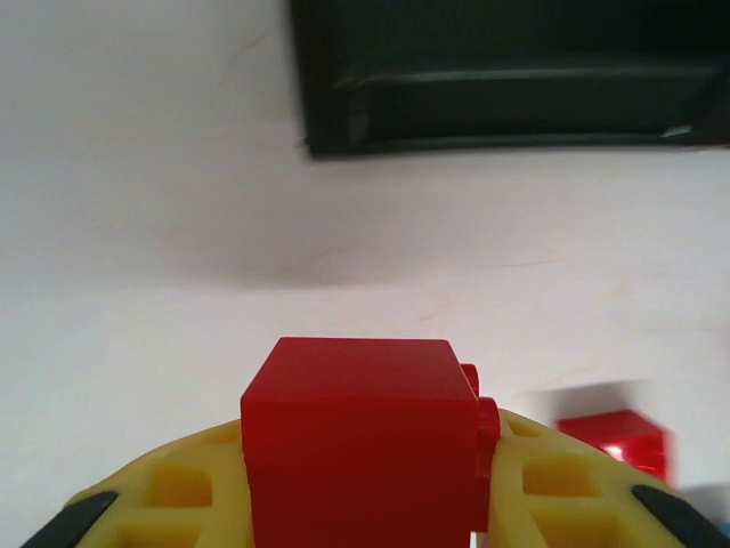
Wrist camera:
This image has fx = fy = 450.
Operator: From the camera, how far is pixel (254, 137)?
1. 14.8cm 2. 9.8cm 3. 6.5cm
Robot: 1
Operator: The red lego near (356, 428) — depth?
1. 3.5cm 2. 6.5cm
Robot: 2
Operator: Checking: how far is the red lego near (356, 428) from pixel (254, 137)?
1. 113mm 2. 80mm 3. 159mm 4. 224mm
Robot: 1
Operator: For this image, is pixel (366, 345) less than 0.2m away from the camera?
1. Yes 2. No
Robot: 1
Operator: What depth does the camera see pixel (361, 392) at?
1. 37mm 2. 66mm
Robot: 2
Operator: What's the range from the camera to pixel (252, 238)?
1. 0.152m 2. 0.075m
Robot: 1
